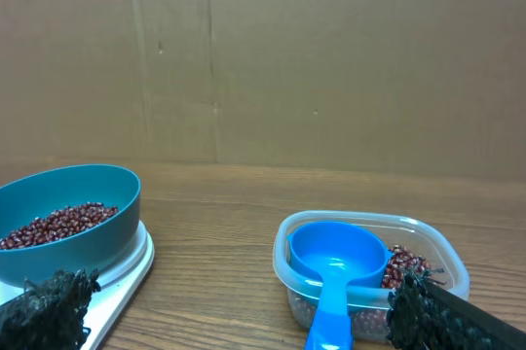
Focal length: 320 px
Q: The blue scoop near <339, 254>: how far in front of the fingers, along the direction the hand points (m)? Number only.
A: 0.194
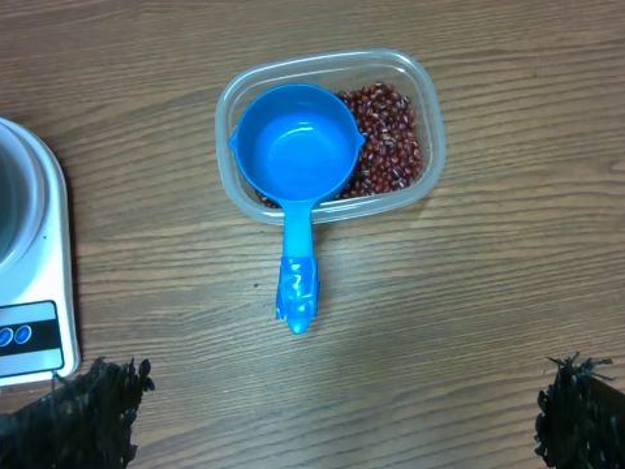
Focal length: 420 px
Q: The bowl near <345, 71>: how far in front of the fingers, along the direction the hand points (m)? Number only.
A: 0.262
